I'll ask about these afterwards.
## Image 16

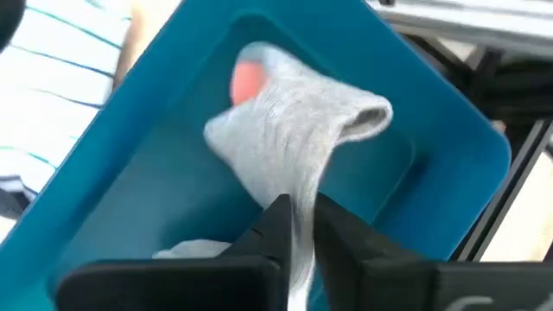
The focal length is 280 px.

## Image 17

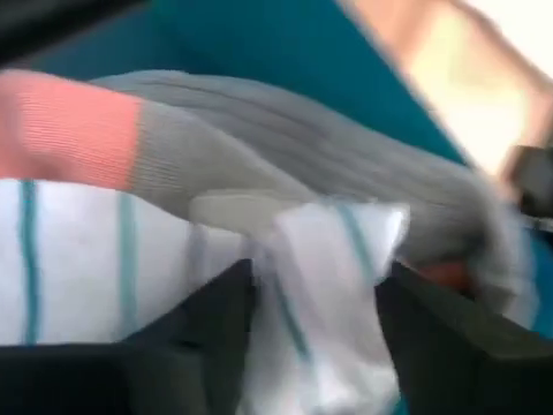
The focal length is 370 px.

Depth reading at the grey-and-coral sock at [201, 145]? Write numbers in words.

eleven centimetres

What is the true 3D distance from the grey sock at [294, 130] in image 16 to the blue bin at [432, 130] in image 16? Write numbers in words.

thirteen centimetres

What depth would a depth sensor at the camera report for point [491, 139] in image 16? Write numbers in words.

seventeen centimetres

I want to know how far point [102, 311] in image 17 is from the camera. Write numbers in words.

nine centimetres

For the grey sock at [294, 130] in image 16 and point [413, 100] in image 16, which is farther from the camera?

point [413, 100] in image 16

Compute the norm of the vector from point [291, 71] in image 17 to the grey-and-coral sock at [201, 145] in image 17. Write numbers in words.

four centimetres

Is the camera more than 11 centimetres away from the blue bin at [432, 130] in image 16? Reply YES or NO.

YES

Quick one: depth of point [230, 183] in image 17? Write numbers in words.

eleven centimetres

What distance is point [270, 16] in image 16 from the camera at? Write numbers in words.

nineteen centimetres

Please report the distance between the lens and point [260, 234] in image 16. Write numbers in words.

seven centimetres

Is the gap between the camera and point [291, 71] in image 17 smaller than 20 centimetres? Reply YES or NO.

YES

